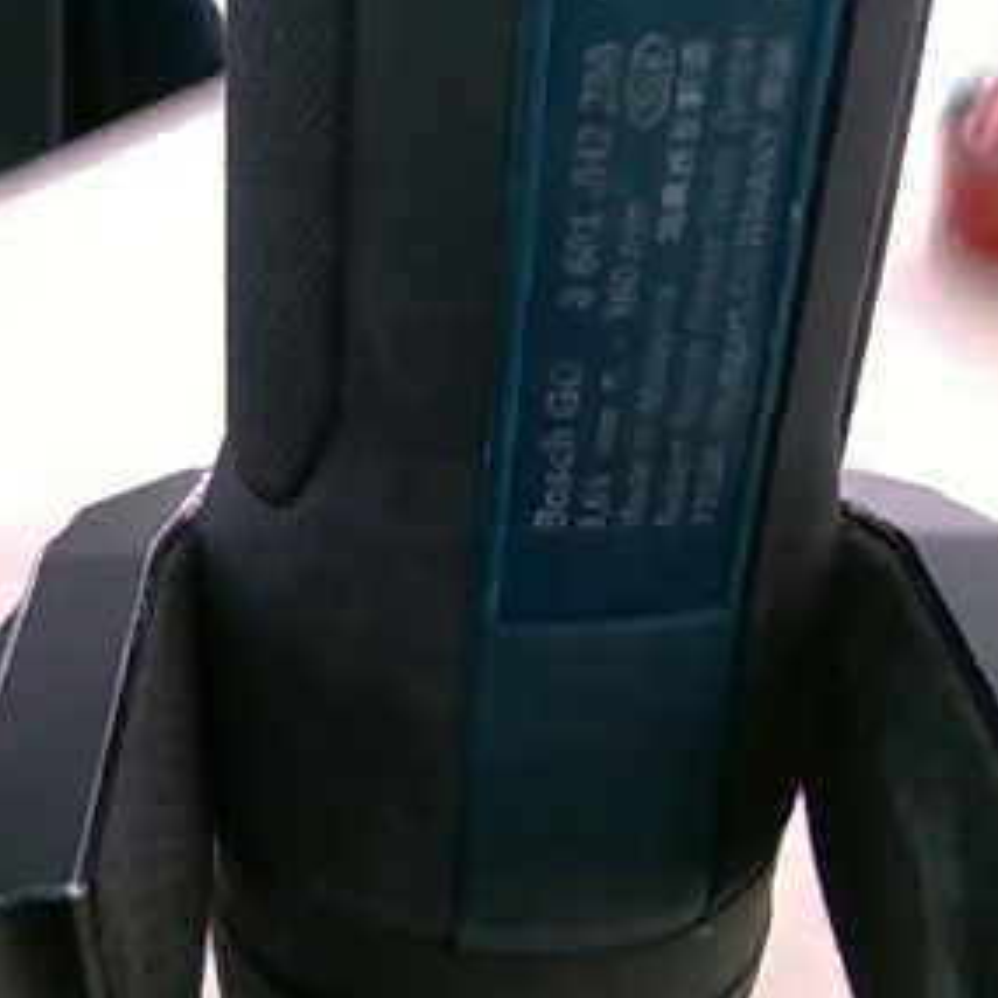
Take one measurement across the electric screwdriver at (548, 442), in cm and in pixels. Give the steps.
Actual size ≈ 3.1 cm
Opposite edges: (228, 432), (837, 452)
Size in pixels = √((837 − 228)² + (452 − 432)²) = 609 px
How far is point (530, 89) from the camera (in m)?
0.060
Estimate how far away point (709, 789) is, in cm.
7.6
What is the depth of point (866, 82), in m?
0.063
